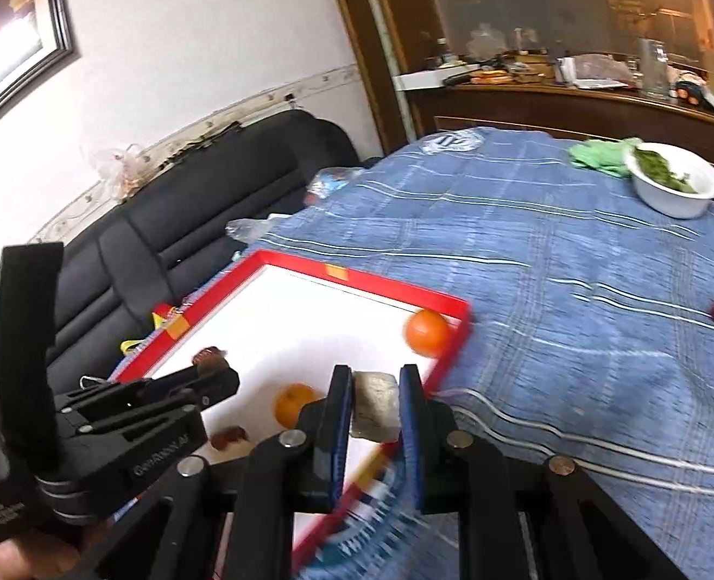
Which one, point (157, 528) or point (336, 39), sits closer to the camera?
point (157, 528)

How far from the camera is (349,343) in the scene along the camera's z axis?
26.0cm

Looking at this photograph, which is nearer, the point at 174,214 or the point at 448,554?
the point at 448,554

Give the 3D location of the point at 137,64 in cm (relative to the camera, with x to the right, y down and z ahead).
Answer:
(-85.7, -86.2, 85.0)

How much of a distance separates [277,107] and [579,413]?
144.8 cm

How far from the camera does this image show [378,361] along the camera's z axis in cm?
23.7

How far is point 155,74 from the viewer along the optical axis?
913 millimetres

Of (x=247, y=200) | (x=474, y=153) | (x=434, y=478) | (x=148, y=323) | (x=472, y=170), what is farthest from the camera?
(x=247, y=200)

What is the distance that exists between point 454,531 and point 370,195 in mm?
426

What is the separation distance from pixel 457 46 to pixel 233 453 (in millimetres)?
1327

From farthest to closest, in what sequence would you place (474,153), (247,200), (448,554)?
(247,200) > (474,153) > (448,554)

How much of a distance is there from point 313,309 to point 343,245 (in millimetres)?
116

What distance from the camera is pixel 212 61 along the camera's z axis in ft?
3.346

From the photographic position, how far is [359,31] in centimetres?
104.8

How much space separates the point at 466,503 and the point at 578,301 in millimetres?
222

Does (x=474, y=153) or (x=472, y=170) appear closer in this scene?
(x=472, y=170)

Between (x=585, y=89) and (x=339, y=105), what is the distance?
1.124 metres

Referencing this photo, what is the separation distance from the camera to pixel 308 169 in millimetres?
1182

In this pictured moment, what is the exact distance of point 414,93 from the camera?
1.025 meters

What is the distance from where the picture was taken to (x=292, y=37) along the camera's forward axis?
1147 mm

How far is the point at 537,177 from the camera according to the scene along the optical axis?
400mm

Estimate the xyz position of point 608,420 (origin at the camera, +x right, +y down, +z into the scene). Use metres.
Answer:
(0.147, 0.077, 0.144)

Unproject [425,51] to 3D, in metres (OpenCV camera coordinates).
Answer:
(0.240, -0.871, 0.976)
